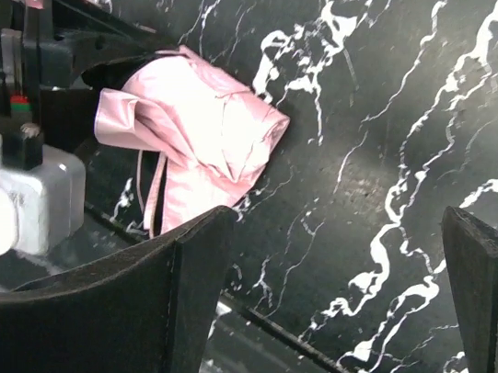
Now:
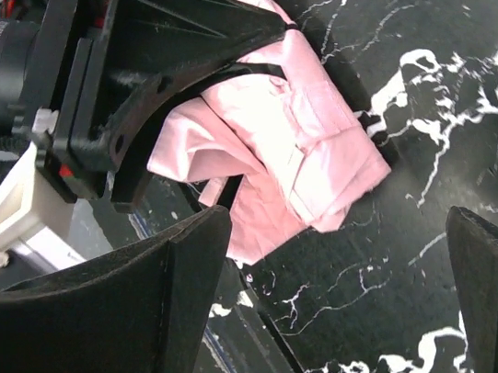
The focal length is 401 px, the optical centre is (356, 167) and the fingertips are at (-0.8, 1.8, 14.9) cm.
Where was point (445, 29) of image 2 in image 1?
[282, 12]
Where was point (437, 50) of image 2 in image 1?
[283, 28]
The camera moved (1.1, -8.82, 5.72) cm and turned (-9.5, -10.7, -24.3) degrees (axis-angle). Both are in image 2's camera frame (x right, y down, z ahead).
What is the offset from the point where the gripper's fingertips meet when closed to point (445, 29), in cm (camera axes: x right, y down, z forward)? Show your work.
Match in image 1: (282, 12)
Lens distortion: small
Without the rotation = (282, 12) rotated by (9.5, 10.7, 24.3) degrees = (443, -71)
Shift in y = -71 - 29 = -100 px
Pixels from centre = -71 - 167 = -238 px
Depth = (focal length * move down - pixels from centre * move ahead) / shift = (401 * (-8.82) - (-238) * 5.72) / (-100) = (-3536.82 - (-1361.36)) / (-100) = -2175.46 / (-100) = 21.8 cm
Right of the camera = (x - centre x) * depth / focal length = (445 - 356) * 21.8 / 401 = 4.8 cm
Down from the camera = (y - centre y) * depth / focal length = (29 - 167) * 21.8 / 401 = -7.5 cm
Offset = (right, down, depth) - fingertips = (4.8, -7.5, 21.8) - (-0.8, 1.8, 14.9) = (5.6, -9.3, 6.9) cm
Between the fingers? no
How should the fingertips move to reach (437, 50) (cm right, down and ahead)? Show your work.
Match in image 1: (283, 28)
Lens distortion: small
Without the rotation = (283, 28) rotated by (9.5, 10.7, 24.3) degrees = (437, -53)
Shift in y = -53 - 50 = -103 px
Pixels from centre = -53 - 167 = -220 px
Depth = (focal length * move down - pixels from centre * move ahead) / shift = (401 * (-8.82) - (-220) * 5.72) / (-103) = (-3536.82 - (-1258.4)) / (-103) = -2278.42 / (-103) = 22.1 cm
Right of the camera = (x - centre x) * depth / focal length = (437 - 356) * 22.1 / 401 = 4.5 cm
Down from the camera = (y - centre y) * depth / focal length = (50 - 167) * 22.1 / 401 = -6.4 cm
Offset = (right, down, depth) - fingertips = (4.5, -6.4, 22.1) - (-0.8, 1.8, 14.9) = (5.3, -8.2, 7.2) cm
Between the fingers? no
